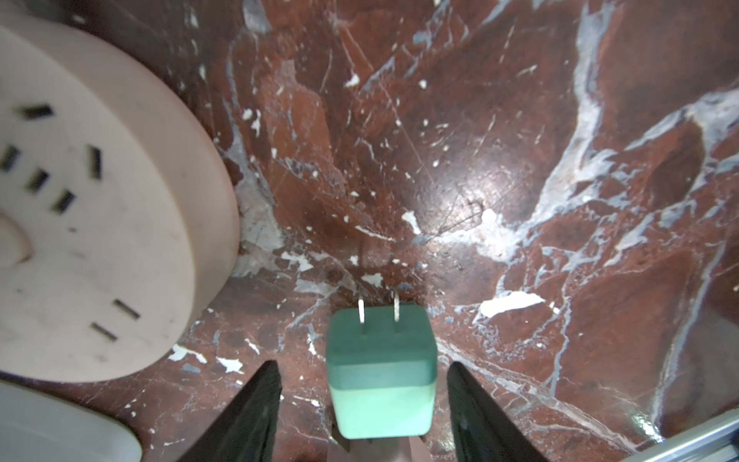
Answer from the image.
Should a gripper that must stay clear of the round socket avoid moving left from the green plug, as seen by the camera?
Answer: yes
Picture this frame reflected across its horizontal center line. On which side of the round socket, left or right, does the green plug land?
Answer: right
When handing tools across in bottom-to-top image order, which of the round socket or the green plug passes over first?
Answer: the green plug
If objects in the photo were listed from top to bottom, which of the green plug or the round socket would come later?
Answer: the green plug
